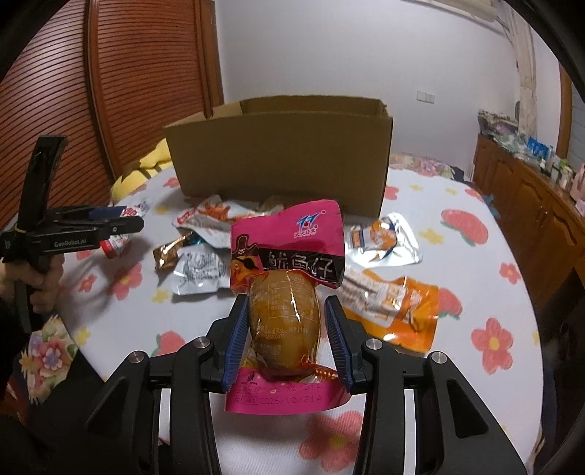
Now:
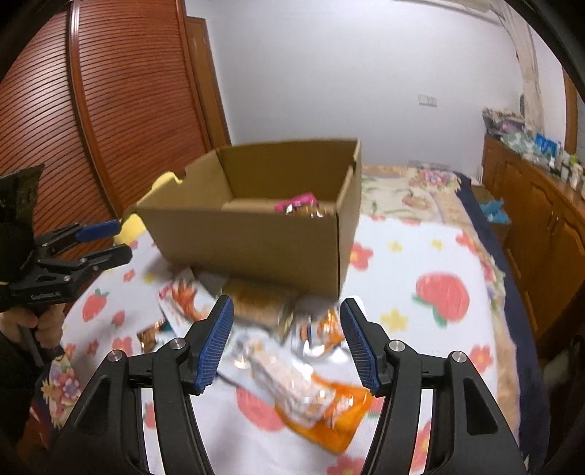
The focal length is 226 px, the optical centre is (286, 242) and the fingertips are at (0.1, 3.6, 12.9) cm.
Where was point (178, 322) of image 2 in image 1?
[209, 233]
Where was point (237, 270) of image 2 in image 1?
[276, 187]
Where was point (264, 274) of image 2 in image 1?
[307, 188]
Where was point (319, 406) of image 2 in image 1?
[394, 299]
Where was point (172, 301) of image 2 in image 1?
[200, 218]
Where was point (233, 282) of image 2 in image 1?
[271, 198]
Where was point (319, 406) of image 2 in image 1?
[394, 298]
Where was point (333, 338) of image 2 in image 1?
[387, 241]
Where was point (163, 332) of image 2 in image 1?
[189, 246]
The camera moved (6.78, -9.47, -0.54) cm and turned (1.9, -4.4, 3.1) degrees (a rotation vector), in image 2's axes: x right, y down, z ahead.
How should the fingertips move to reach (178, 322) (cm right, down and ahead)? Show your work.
Same point in image 1: (209, 233)
Lens distortion: too large to triangulate
Depth by eye ≈ 23.6 cm
Right of the camera ≈ -13.0 cm
Down from the camera ≈ 9.7 cm
From the fingertips = (right, down, depth) - fingertips = (-13.0, 9.7, 23.6) - (0.1, 3.6, 12.9) = (-13.1, 6.1, 10.7) cm
Is that point where the fingertips would close? no
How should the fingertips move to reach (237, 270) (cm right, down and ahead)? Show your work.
Same point in image 1: (276, 187)
Lens distortion: small
Without the rotation = (276, 187) rotated by (-1.9, 4.4, -3.1) degrees = (291, 195)
Disparity in y = 195 - 270 = -75 px
Pixels from centre = 195 - 242 = -47 px
Depth = (focal length · move down - pixels from centre · move ahead) / disparity = (226 · (-9.47) - (-47) · (-0.54)) / (-75) = (-2140.22 - 25.38) / (-75) = -2165.6 / (-75) = 28.9 cm
Right of the camera ≈ -6.4 cm
Down from the camera ≈ 3.7 cm
From the fingertips = (right, down, depth) - fingertips = (-6.4, 3.7, 28.9) - (0.1, 3.6, 12.9) = (-6.5, 0.1, 16.0) cm
Is that point where the fingertips would close? no
